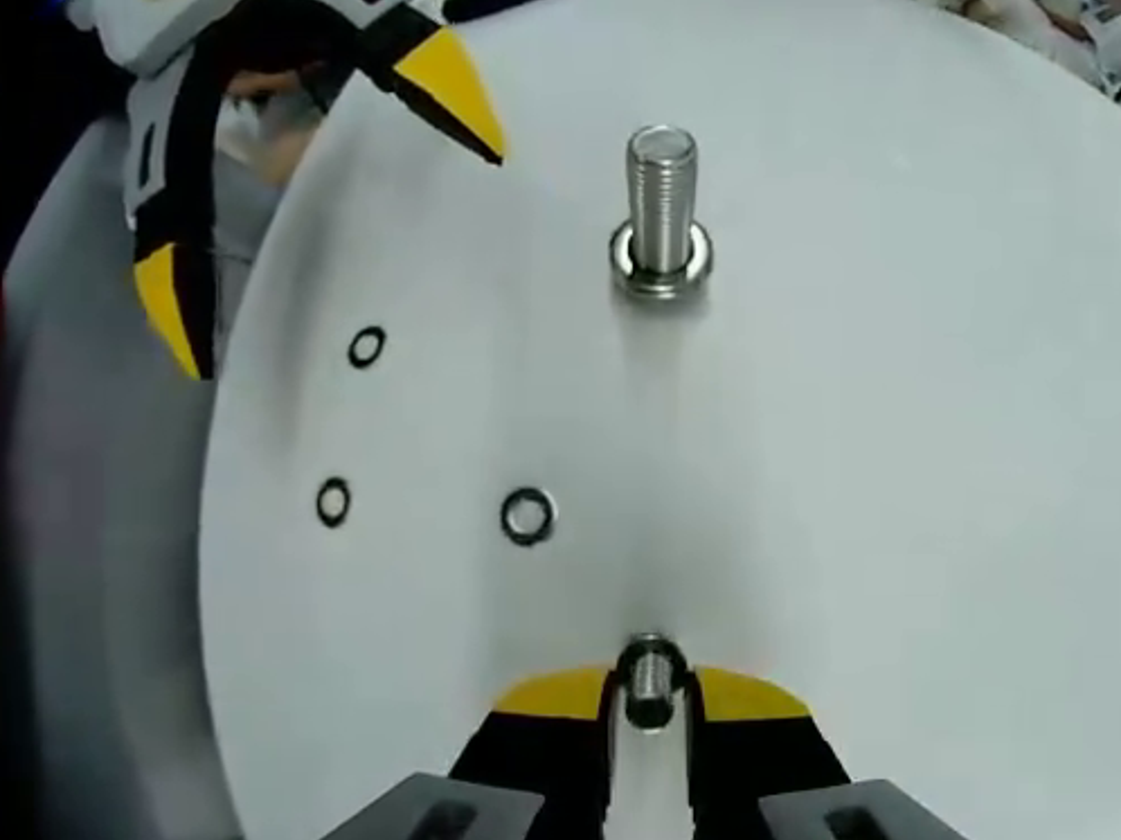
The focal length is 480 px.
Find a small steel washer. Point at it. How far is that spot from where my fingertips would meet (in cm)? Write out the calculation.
Where the fingertips would meet: pixel (644, 680), depth ~ 12.5 cm
Small steel washer: pixel (527, 496), depth ~ 15.2 cm
Forward = object depth - fingertip depth = 15.2 - 12.5 = 2.7 cm
Right of the fingertips ~ -3.7 cm
Down from the fingertips ~ -5.1 cm
Straight-line distance = sqrt(forward**2 + right**2 + down**2) = sqrt(2.7**2 + (-3.7)**2 + (-5.1)**2) = 6.9 cm
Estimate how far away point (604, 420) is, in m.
0.156
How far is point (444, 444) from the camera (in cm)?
15.8
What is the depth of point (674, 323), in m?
0.162
